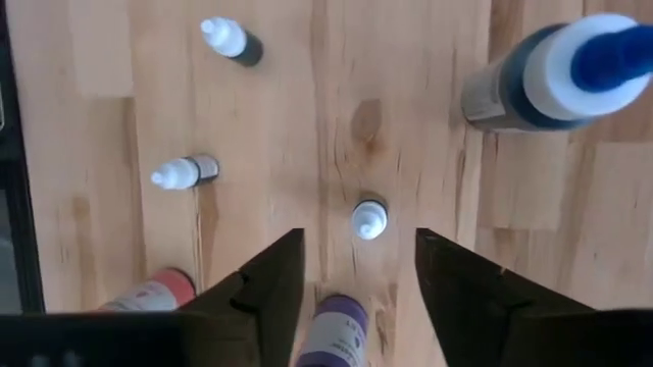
[request] If this photo were mirrored by mistake, on which side of the small white-capped bottle at pixel x=185, y=172 would the purple-capped bottle at pixel x=334, y=343 appear, right or left?
[reply] Left.
[request] If the purple-capped bottle at pixel x=334, y=343 tows the small white-capped bottle at pixel x=185, y=172 behind it, which way is the pair heading in the image, right or left?
[reply] Right.
[request] Which side of the photo, top or bottom, should a crop start from so that the purple-capped bottle at pixel x=334, y=343 disappears before the small white-capped bottle at pixel x=185, y=172?
[reply] Bottom.
